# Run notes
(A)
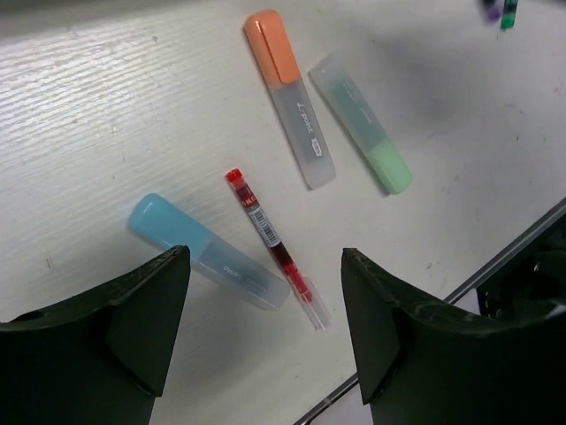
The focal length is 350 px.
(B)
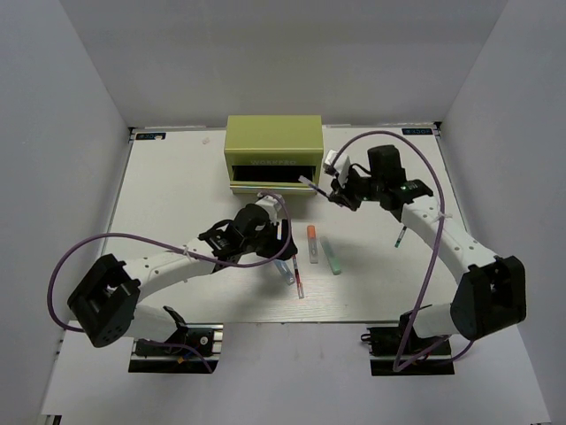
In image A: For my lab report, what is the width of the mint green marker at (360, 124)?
Around 2.3cm.
